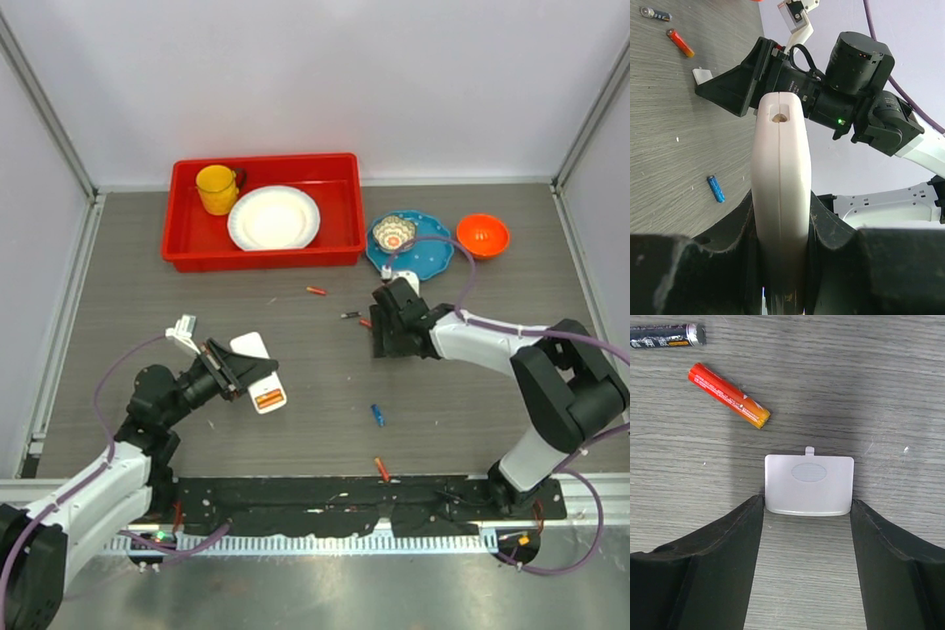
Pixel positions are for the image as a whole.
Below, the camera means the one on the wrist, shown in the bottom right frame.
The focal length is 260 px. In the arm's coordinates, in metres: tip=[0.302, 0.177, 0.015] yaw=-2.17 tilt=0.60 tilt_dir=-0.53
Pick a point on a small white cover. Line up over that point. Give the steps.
Small white cover: at (809, 484)
Where the gripper would land: (805, 503)
Offset right in the image ≈ 0.003 m
Offset up in the image ≈ 0.014 m
Image right, in the arm's axes = (cos(yaw), sin(yaw)) = (cos(-2.17), sin(-2.17)) = (-0.564, -0.826)
Image up, in the arm's axes = (-sin(yaw), cos(yaw)) = (0.826, -0.564)
Move = offset right * image right + offset up * image up = 0.003 * (-0.564, -0.826) + 0.014 * (0.826, -0.564) = (0.010, -0.010) m
Goal = tip + move = (0.302, 0.177) + (0.010, -0.010) = (0.312, 0.167) m
Distance to move = sqrt(0.010^2 + (-0.010)^2) = 0.014 m
Already lined up (within 0.02 m)? 0.014 < 0.02, so yes
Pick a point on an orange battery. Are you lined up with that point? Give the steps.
Orange battery: at (729, 395)
Where the gripper would land: (805, 503)
Offset right in the image ≈ -0.036 m
Offset up in the image ≈ 0.060 m
Image right, in the arm's axes = (cos(yaw), sin(yaw)) = (cos(-2.17), sin(-2.17)) = (-0.564, -0.826)
Image up, in the arm's axes = (-sin(yaw), cos(yaw)) = (0.826, -0.564)
Move = offset right * image right + offset up * image up = -0.036 * (-0.564, -0.826) + 0.060 * (0.826, -0.564) = (0.070, -0.004) m
Goal = tip + move = (0.302, 0.177) + (0.070, -0.004) = (0.372, 0.173) m
Distance to move = sqrt(0.070^2 + (-0.004)^2) = 0.070 m
Lined up (within 0.02 m)? 0.070 >= 0.02, so no
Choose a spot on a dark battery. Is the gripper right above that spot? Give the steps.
Dark battery: at (656, 335)
Where the gripper would land: (805, 503)
Offset right in the image ≈ -0.067 m
Offset up in the image ≈ 0.086 m
Image right, in the arm's axes = (cos(yaw), sin(yaw)) = (cos(-2.17), sin(-2.17)) = (-0.564, -0.826)
Image up, in the arm's axes = (-sin(yaw), cos(yaw)) = (0.826, -0.564)
Move = offset right * image right + offset up * image up = -0.067 * (-0.564, -0.826) + 0.086 * (0.826, -0.564) = (0.109, 0.007) m
Goal = tip + move = (0.302, 0.177) + (0.109, 0.007) = (0.411, 0.184) m
Distance to move = sqrt(0.109^2 + 0.007^2) = 0.109 m
Lined up (within 0.02 m)? 0.109 >= 0.02, so no
